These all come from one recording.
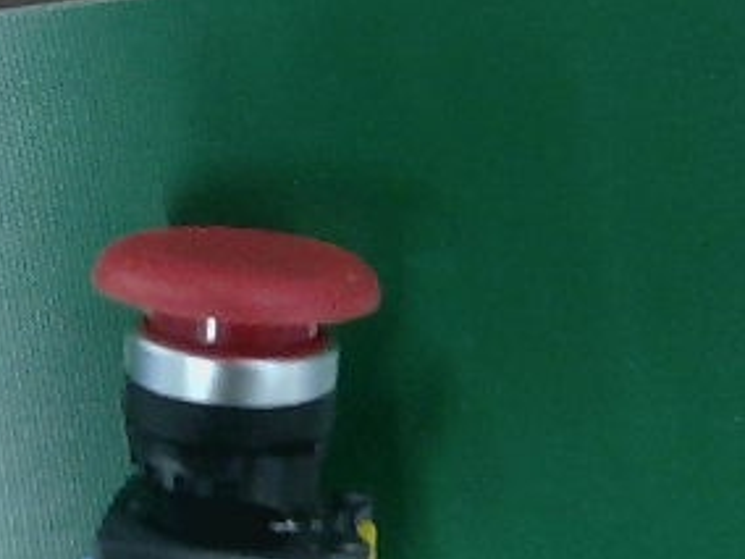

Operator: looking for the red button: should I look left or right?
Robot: left
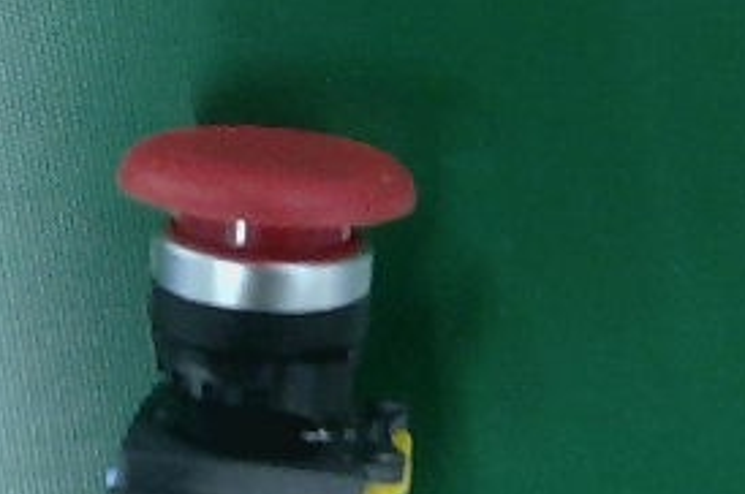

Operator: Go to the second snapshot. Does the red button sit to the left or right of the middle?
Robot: left
